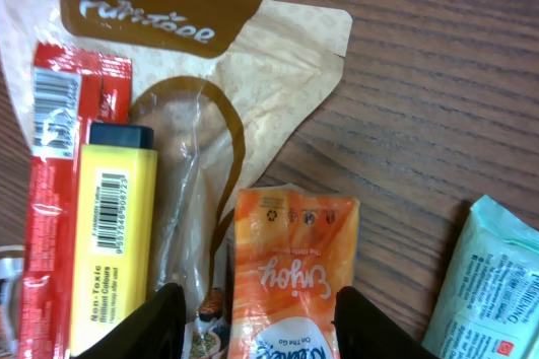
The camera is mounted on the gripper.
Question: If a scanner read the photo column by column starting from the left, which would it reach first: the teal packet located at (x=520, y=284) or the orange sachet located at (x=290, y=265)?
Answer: The orange sachet.

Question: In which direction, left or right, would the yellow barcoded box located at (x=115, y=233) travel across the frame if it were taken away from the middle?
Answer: Left.

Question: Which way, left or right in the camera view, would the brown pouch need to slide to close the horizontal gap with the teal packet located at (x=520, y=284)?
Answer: Right.

